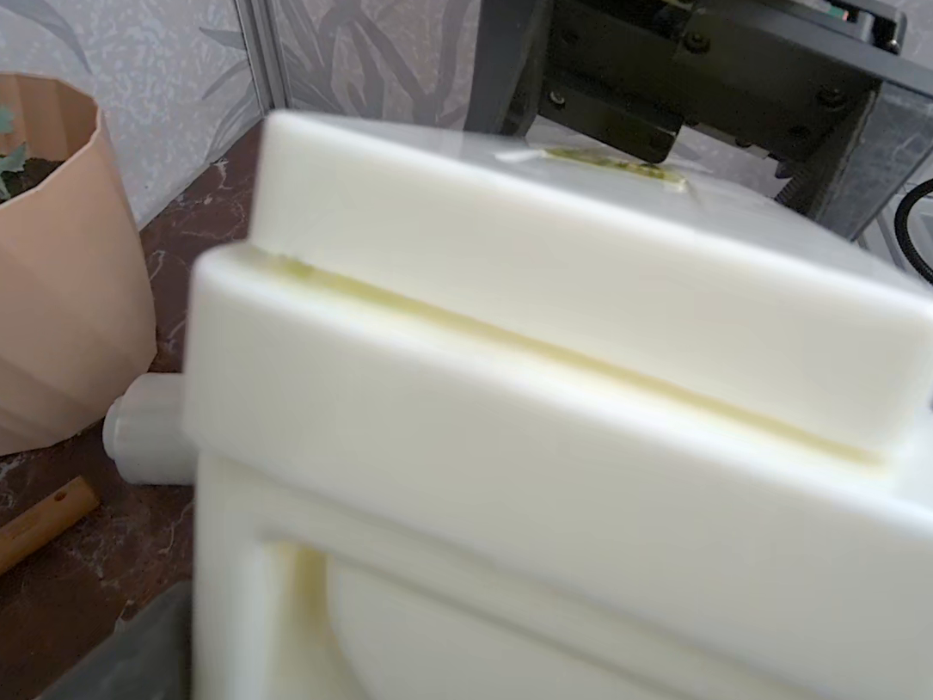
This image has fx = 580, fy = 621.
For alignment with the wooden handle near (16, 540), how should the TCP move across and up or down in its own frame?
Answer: It's 28.6 cm left and 19.5 cm down in the gripper's frame.
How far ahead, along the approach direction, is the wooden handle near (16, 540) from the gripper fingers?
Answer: It's 17.9 cm.
